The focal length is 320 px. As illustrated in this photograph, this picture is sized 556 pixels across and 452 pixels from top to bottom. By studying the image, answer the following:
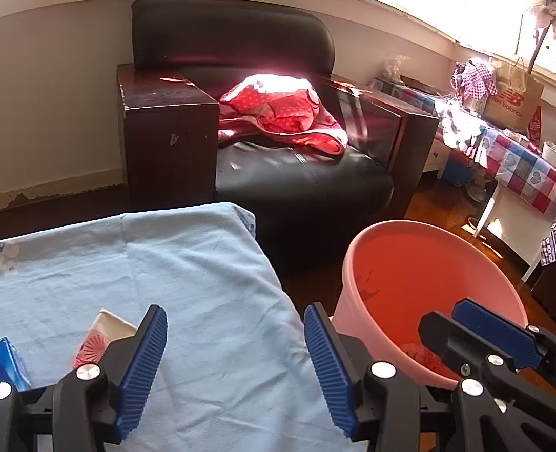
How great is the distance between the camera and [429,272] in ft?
1.227

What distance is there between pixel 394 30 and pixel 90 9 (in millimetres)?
1524

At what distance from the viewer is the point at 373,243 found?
345mm

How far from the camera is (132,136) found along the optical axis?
506 millimetres

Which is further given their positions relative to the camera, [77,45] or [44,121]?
[44,121]

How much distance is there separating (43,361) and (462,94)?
1.890 metres

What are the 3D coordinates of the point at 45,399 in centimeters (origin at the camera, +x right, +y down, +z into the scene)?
(-6.1, 4.8, 5.9)

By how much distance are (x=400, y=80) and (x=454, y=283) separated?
1.681 metres

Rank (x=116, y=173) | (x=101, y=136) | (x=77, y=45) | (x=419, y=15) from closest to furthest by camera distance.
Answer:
(x=77, y=45)
(x=101, y=136)
(x=116, y=173)
(x=419, y=15)

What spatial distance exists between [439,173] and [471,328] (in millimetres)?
2041

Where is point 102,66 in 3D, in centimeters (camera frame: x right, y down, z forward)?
(-62.9, -60.1, 93.2)

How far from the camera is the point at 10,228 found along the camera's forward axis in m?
0.909

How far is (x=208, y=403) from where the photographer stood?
194 millimetres

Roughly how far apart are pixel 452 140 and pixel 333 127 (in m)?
0.756

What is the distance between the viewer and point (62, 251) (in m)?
0.271

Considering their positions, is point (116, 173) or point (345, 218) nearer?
point (345, 218)

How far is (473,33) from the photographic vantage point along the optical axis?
160.9cm

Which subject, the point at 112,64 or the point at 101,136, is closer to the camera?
the point at 112,64

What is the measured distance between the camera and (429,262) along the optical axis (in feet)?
1.214

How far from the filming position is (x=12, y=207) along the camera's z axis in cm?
100.3

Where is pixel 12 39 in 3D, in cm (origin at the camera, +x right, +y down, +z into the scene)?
(-88.8, -67.0, 65.2)

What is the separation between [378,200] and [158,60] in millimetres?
816

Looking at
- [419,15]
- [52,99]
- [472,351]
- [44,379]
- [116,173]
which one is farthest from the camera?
[419,15]
